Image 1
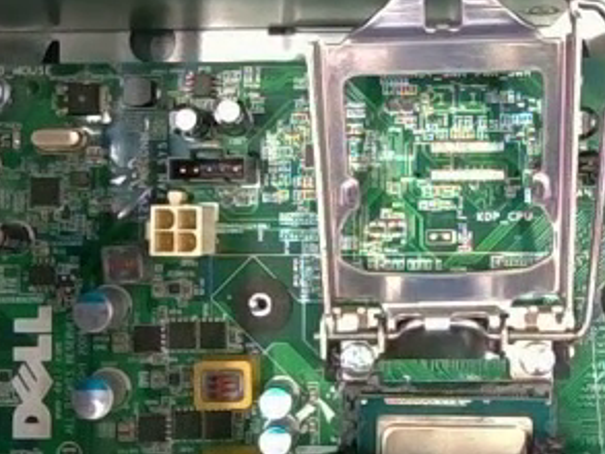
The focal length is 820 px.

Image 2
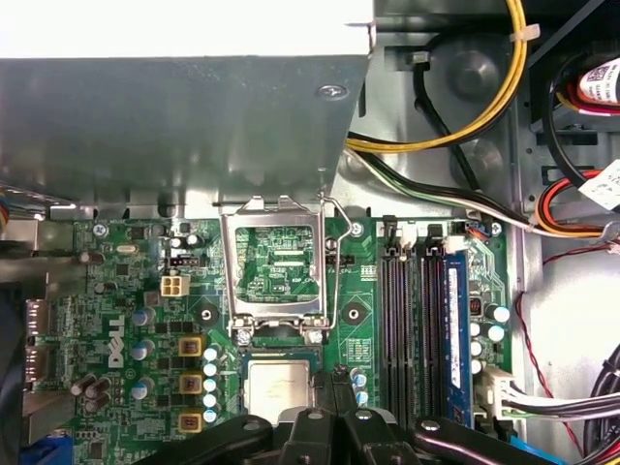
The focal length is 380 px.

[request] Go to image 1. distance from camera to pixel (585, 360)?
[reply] 16.3 centimetres
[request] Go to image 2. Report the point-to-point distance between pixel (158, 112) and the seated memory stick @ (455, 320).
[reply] 15.0 centimetres
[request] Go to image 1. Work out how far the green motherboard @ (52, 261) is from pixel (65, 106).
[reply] 3.2 centimetres
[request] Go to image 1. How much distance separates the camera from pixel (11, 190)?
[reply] 17.6 centimetres
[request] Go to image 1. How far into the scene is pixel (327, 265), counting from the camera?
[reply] 15.7 centimetres
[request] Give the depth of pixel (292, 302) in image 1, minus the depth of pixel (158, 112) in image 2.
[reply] 8.7 centimetres
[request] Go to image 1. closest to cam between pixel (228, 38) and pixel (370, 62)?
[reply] pixel (370, 62)
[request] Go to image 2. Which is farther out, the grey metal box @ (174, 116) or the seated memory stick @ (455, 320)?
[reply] the seated memory stick
